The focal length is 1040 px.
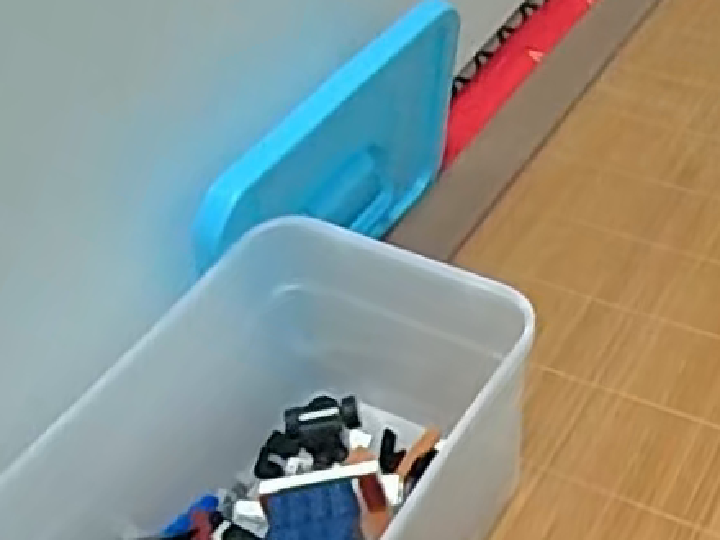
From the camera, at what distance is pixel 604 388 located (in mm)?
553

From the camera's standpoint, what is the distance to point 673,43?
0.776 metres

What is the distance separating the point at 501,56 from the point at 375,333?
0.319 m

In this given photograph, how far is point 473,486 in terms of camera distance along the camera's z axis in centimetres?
44.7

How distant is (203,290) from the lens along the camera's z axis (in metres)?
0.483

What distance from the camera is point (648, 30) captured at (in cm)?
79.3

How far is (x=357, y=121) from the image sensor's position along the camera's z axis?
1.867ft

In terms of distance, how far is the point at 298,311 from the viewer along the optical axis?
1.759ft

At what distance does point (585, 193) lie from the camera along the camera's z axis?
2.199 feet

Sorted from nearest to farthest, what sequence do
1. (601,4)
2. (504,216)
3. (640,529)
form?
(640,529)
(504,216)
(601,4)

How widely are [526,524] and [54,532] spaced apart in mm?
210

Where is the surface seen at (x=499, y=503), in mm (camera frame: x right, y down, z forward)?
(68, 113, 498)

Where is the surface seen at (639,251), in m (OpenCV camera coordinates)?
(0.171, -0.012, 0.625)

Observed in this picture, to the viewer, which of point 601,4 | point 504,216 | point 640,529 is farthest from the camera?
point 601,4

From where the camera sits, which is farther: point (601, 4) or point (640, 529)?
point (601, 4)

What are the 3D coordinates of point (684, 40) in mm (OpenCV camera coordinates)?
(247, -175, 775)

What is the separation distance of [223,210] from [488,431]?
162 mm

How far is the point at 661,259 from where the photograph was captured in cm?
61.6

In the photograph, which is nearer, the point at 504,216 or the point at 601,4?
the point at 504,216

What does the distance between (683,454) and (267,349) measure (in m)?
0.216

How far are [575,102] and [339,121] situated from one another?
0.258 m

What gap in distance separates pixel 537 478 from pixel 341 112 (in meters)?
0.213
